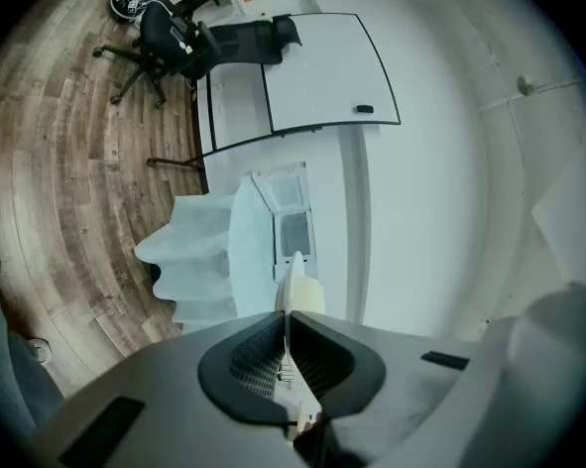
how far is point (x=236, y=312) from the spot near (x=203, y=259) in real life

Around 18.9 cm.

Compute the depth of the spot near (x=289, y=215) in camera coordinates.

Around 100.0 cm.

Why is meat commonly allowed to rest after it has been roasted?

Resting allows the juices to redistribute, which helps the meat remain moist when it is cut.

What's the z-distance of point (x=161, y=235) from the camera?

Around 41.4 cm.

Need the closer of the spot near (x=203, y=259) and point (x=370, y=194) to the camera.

The spot near (x=203, y=259).

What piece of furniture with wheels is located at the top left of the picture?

An office chair.

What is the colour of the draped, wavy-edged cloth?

The cloth is pale blue.

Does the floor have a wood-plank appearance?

Yes, the floor has a wood-plank appearance.

